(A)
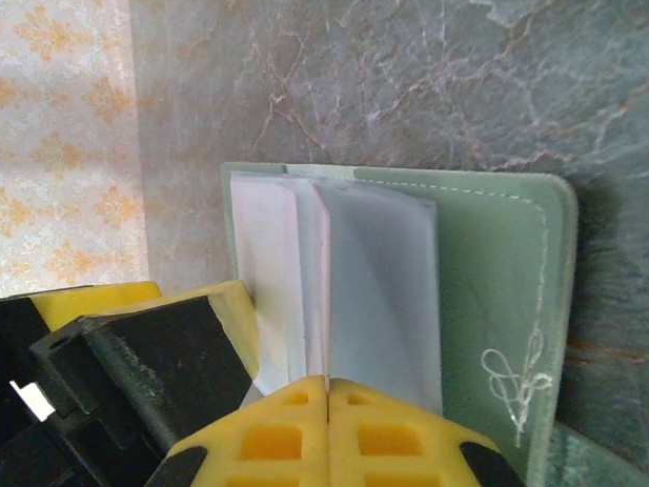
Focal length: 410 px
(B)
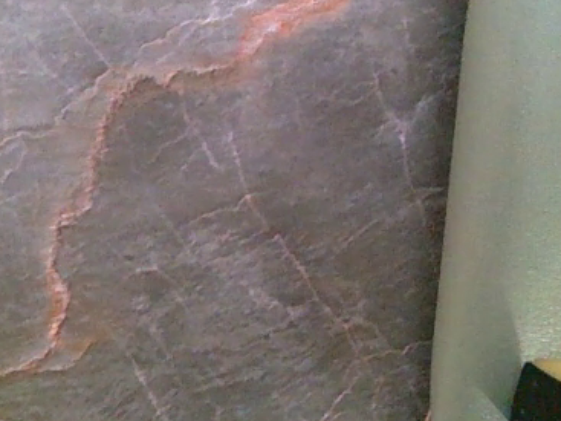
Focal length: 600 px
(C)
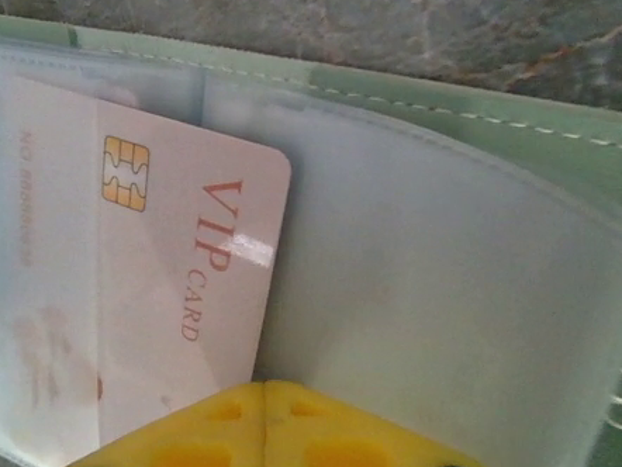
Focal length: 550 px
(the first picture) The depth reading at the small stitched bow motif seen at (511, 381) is 71 millimetres.
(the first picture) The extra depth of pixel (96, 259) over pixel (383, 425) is 498 millimetres.
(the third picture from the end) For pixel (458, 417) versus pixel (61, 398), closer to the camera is pixel (458, 417).
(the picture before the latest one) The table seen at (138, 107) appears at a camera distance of 91 millimetres.
